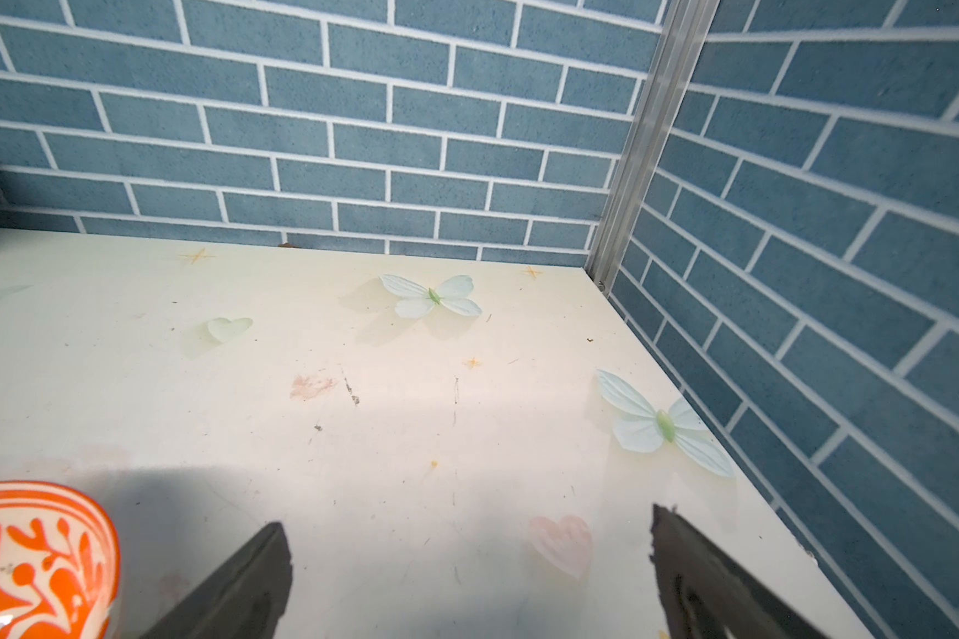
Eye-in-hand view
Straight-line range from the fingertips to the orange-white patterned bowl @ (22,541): 17.8 centimeters.
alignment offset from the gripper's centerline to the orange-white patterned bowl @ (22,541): 17.0 centimeters left and 4.6 centimeters down.
